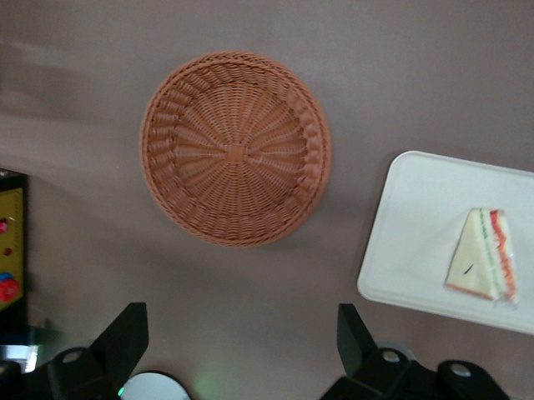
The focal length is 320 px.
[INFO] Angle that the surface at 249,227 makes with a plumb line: 43 degrees
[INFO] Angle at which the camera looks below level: 75 degrees
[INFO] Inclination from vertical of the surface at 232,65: 27 degrees
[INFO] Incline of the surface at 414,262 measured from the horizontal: 0 degrees
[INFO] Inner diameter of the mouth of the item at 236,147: 10.8 in
